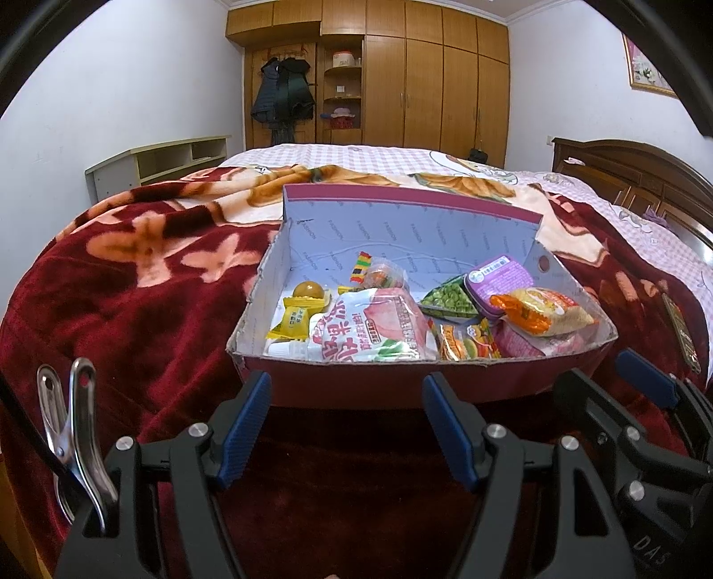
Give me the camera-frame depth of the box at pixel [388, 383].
approx. 13.5cm

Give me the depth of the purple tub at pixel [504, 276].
approx. 19.5cm

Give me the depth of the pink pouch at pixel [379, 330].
approx. 16.4cm

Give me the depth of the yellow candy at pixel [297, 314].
approx. 19.3cm

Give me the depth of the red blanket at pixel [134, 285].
approx. 23.8cm

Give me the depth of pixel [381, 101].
approx. 212.7cm

